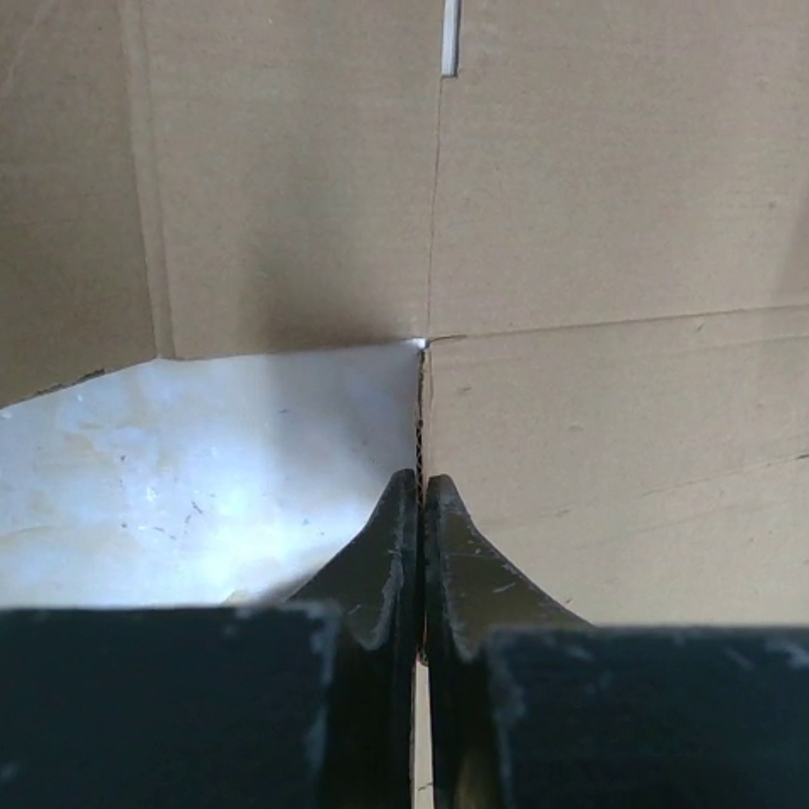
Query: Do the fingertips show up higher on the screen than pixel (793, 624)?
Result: yes
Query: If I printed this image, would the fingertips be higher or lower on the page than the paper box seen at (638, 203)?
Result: lower
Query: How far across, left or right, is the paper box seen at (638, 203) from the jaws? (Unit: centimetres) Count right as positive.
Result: +6
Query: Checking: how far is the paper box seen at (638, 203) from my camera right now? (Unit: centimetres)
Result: 18
